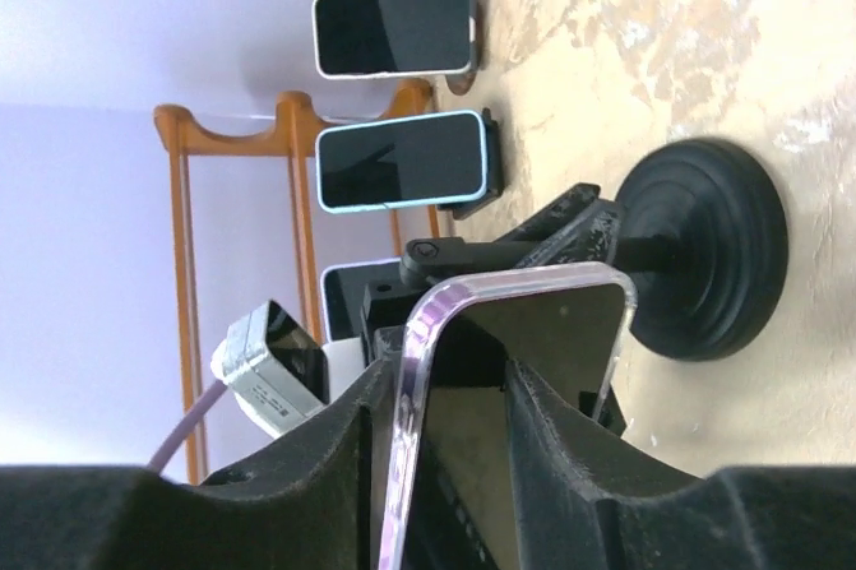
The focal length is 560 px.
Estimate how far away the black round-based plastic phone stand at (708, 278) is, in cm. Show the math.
True size ~ 10.4 cm
Edge pixels: (691, 139), (719, 357)
Apparent size = sqrt((719 - 691)**2 + (357 - 139)**2) = 220 px
Distance = focal length * true size / apparent size = 560 * 10.4 / 220 = 26.5 cm
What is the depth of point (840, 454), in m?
0.219
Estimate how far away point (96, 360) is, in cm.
67.8
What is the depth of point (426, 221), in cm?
67.1
